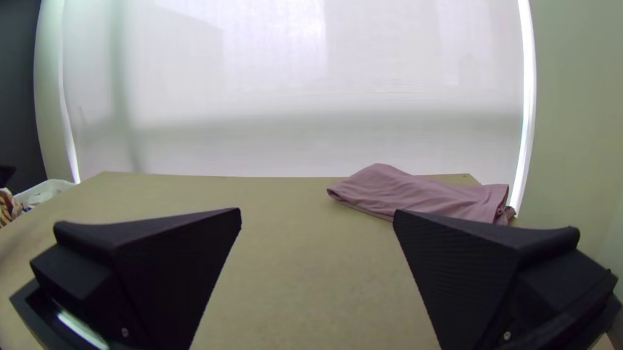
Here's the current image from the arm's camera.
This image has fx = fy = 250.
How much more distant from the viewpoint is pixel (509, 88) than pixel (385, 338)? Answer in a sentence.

Pixel (509, 88) sits 30.6 cm further back.

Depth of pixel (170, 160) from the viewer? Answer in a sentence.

It's about 70.8 cm away.

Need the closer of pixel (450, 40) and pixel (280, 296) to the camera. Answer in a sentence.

That would be pixel (280, 296).

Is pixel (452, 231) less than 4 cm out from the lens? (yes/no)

No.

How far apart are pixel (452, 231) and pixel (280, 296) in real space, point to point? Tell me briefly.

Best guess: 23.0 cm.

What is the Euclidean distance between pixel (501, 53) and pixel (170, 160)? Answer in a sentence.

It comes to 103.1 cm.

